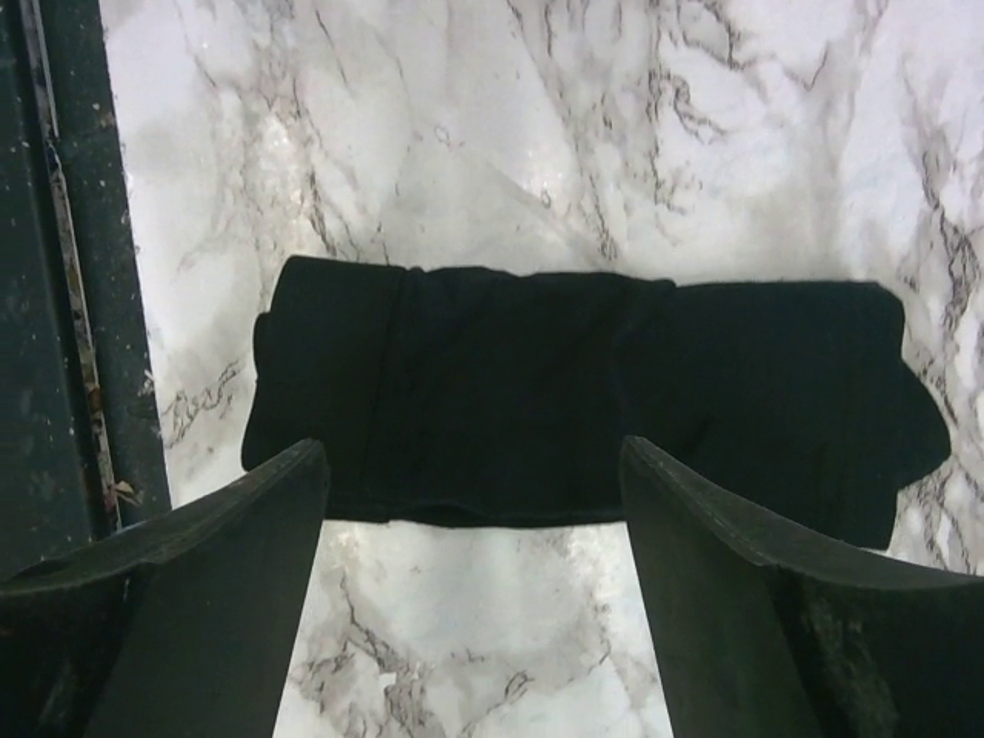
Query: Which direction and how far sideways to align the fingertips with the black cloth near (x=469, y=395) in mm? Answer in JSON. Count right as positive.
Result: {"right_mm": -2}
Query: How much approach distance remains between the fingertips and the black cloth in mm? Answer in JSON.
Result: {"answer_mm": 39}
